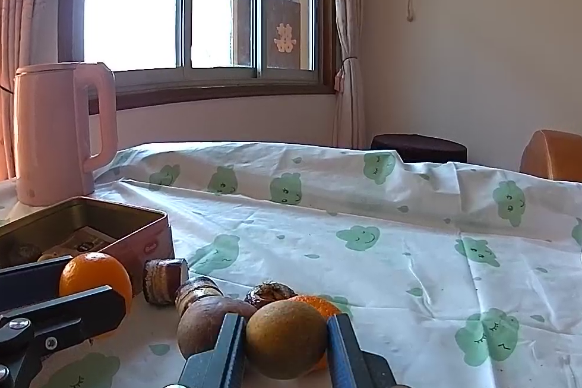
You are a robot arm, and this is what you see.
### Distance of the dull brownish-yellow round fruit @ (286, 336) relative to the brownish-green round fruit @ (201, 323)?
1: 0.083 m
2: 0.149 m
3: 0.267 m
1

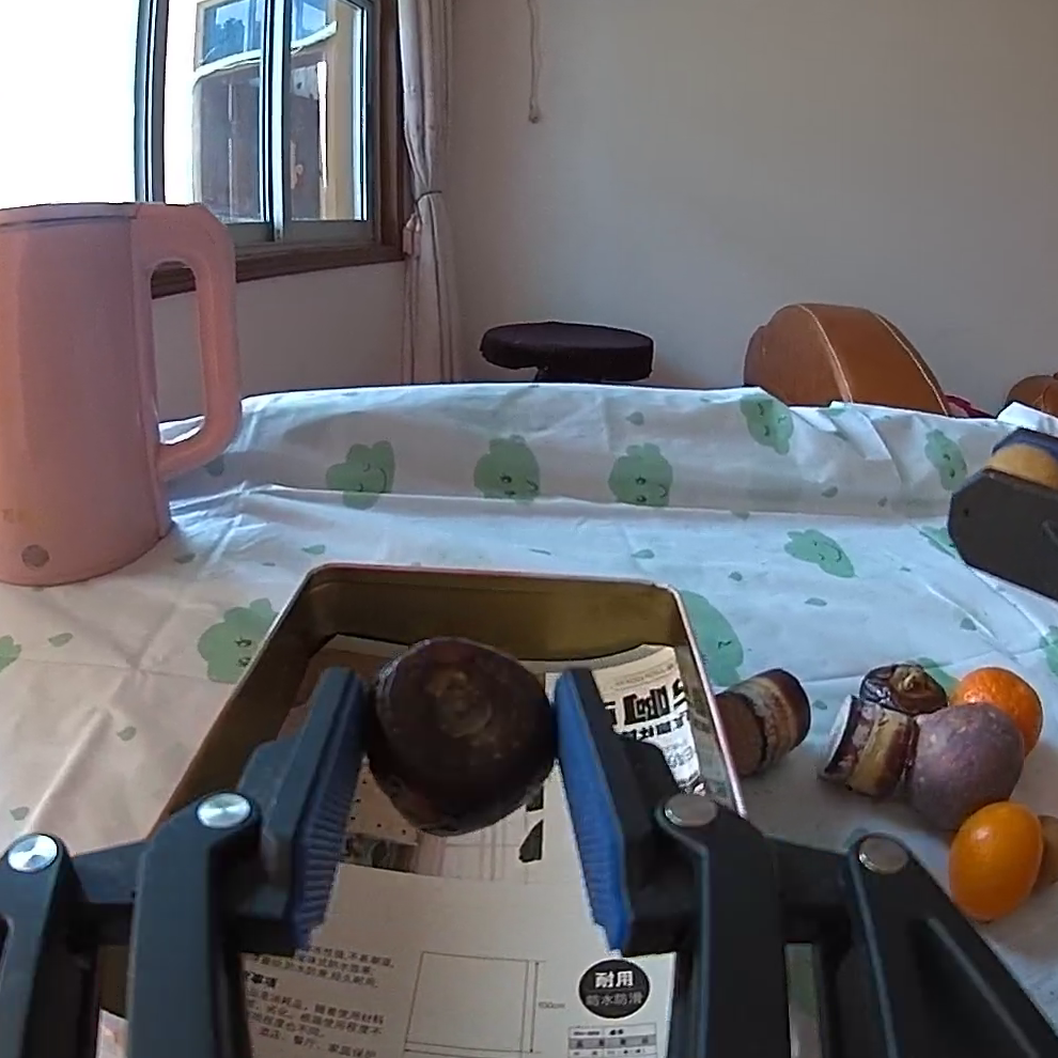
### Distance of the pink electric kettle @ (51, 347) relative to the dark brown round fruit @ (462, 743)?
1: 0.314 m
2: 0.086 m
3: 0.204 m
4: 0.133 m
1

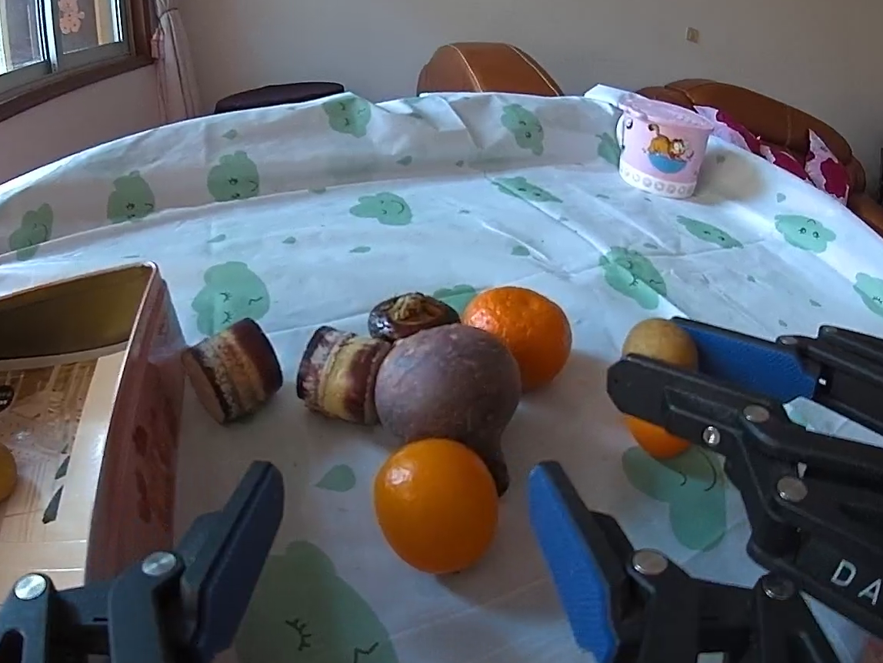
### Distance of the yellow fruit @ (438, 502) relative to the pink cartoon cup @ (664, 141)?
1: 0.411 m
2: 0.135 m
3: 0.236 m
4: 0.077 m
1

